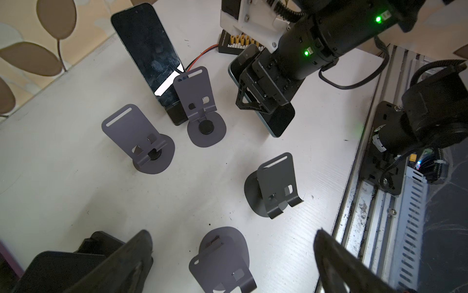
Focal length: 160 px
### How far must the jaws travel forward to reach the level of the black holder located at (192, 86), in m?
0.220 m

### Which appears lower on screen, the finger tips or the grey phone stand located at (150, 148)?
the finger tips

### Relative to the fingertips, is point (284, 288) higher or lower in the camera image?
lower

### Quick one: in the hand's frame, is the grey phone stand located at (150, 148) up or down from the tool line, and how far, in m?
0.044 m down

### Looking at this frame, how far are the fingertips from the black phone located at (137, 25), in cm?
32.5 cm

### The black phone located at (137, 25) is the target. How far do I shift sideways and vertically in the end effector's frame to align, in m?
0.154 m to the left, 0.131 m up

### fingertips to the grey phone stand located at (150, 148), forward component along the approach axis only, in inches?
7.5 in

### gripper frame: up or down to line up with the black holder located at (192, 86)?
up

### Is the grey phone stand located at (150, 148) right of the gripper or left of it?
left

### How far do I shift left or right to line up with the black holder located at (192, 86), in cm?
6.7 cm to the left

